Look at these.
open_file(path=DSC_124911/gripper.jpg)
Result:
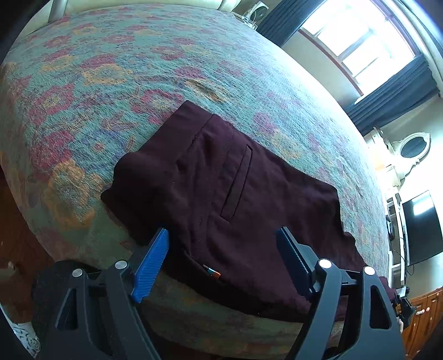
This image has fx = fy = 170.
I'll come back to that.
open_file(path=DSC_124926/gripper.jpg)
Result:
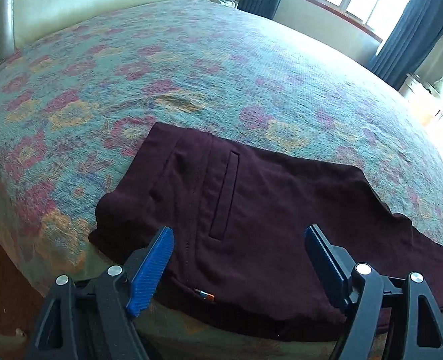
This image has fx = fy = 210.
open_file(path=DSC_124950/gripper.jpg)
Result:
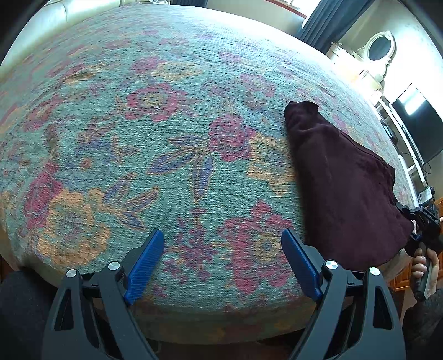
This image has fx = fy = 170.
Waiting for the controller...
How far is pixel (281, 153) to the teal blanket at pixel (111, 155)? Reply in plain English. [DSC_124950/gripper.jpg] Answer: Roughly 18.4 cm.
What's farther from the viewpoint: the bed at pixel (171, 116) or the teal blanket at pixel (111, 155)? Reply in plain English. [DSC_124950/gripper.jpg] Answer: That's the bed.
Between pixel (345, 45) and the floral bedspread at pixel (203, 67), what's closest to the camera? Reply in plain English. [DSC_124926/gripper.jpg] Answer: The floral bedspread at pixel (203, 67) is the nearer one.
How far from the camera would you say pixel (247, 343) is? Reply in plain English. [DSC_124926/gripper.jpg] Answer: Pixel (247, 343) sits about 14.1 cm away.
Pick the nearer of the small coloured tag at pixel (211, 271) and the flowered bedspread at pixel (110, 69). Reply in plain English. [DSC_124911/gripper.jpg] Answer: the small coloured tag
